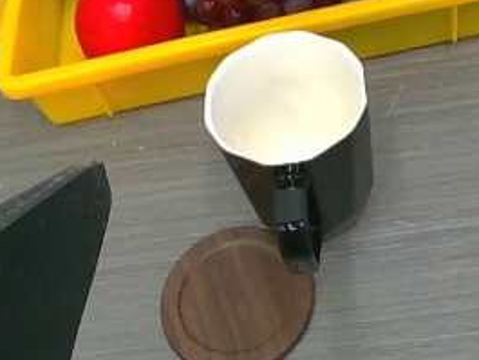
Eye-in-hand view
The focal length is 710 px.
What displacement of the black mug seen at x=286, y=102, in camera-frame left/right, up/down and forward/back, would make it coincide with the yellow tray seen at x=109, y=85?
left 12.4 cm, up 1.1 cm and forward 9.8 cm
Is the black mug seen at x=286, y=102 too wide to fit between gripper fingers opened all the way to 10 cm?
no
